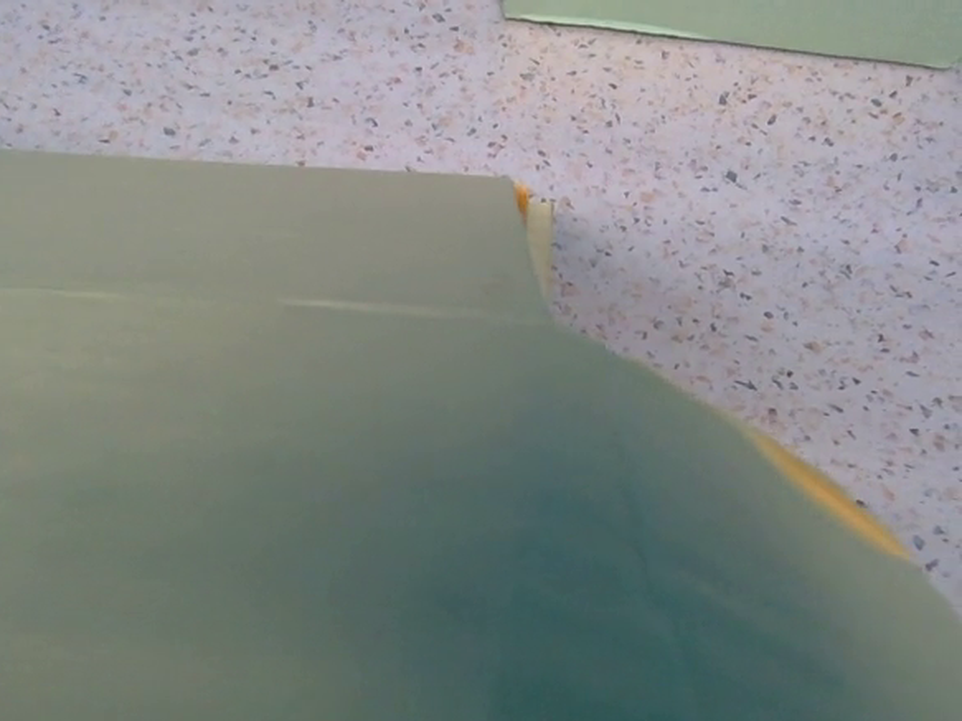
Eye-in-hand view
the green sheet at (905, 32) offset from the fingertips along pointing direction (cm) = 16
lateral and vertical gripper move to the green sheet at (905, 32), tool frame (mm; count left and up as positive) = [-142, 87]
